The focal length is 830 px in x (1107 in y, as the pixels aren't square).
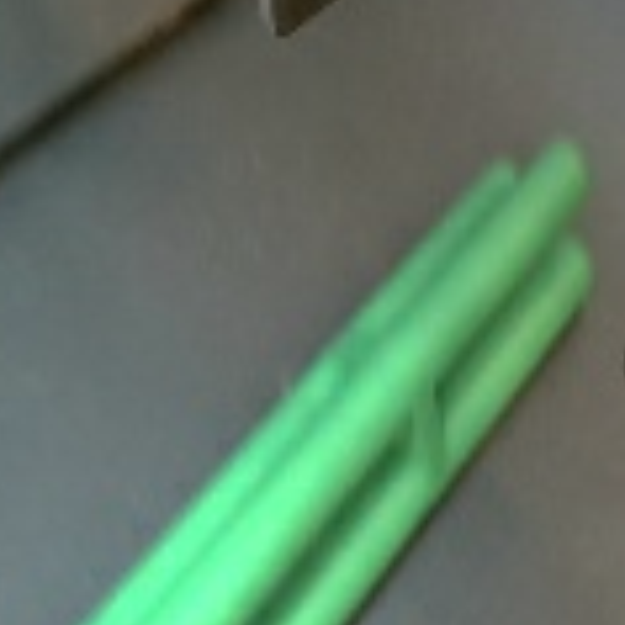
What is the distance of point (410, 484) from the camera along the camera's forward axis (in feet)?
0.512

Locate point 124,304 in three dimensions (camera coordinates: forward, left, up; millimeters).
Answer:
(201, 43, 1)

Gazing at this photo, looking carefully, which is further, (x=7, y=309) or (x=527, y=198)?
(x=7, y=309)

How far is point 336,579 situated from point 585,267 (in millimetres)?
76

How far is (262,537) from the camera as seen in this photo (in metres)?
0.135

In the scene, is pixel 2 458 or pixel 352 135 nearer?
pixel 2 458

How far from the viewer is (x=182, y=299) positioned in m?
0.199

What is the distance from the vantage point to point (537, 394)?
177 millimetres

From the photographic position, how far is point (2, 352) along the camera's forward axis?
19.8 centimetres

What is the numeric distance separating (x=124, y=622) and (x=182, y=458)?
4.0 centimetres

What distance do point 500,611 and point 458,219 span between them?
0.063 meters

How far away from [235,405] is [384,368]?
0.159ft

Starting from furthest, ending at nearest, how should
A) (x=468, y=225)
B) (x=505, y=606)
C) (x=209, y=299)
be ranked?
(x=209, y=299)
(x=468, y=225)
(x=505, y=606)

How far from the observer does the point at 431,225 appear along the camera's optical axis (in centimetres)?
20.1

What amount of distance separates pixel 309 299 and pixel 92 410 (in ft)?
0.168

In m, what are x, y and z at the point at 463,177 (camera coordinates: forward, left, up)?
(0.208, -0.038, 0.026)

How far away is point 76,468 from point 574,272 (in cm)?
11.1

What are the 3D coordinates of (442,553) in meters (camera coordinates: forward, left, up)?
(0.164, -0.026, -0.036)

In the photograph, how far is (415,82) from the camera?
22.4 cm

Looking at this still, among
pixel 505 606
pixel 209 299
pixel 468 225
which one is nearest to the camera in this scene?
pixel 505 606

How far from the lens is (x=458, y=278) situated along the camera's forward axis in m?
0.154

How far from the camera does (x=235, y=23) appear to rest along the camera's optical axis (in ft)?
0.794
